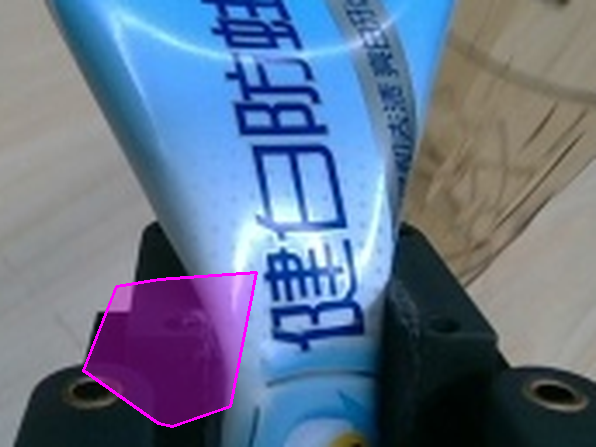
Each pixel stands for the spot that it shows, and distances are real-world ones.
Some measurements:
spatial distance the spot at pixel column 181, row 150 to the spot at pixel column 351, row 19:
27 mm
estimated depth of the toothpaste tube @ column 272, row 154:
85 mm
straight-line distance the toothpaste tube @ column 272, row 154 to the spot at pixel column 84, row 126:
195 mm
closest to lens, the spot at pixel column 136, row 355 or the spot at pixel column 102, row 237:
the spot at pixel column 136, row 355
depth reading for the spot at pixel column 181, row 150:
83 mm
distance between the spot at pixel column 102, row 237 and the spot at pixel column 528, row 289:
152 mm
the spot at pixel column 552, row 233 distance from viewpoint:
301 mm
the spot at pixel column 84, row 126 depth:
264 mm
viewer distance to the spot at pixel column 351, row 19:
92 mm
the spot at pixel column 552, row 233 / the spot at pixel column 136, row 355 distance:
252 mm
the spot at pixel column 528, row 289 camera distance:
280 mm
